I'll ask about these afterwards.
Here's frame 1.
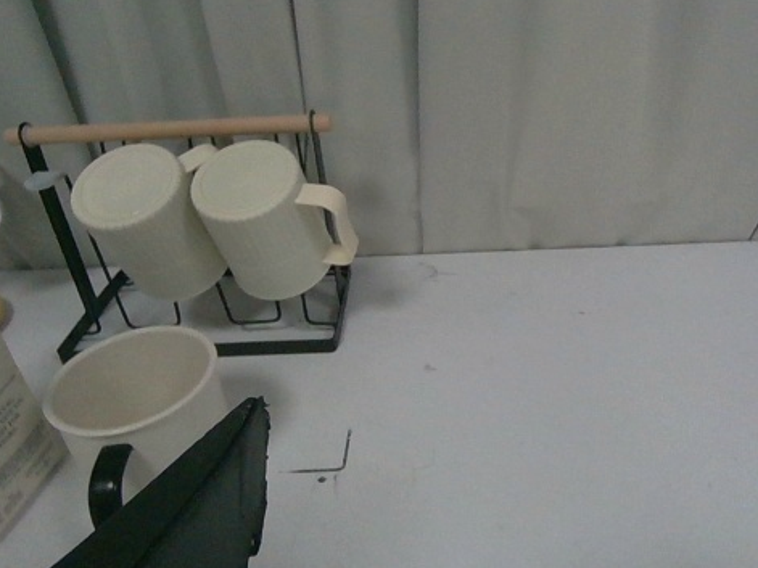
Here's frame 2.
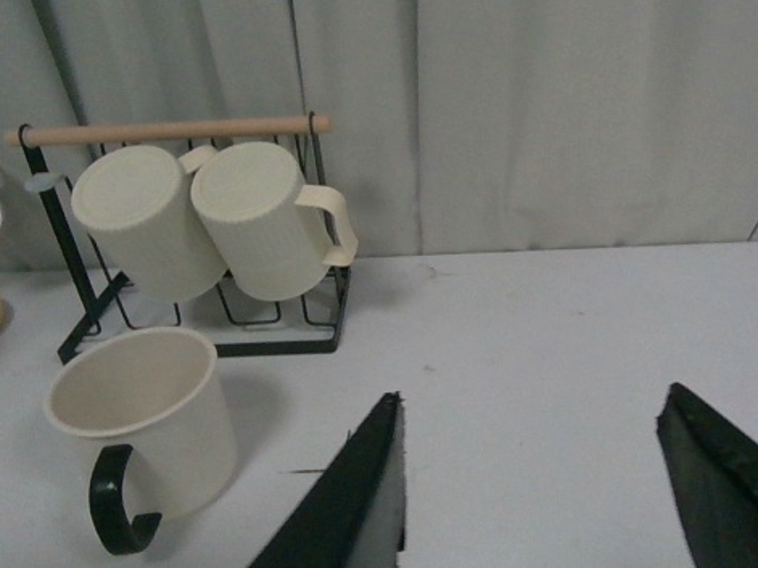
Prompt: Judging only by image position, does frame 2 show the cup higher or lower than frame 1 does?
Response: Lower.

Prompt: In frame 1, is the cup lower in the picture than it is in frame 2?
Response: No.

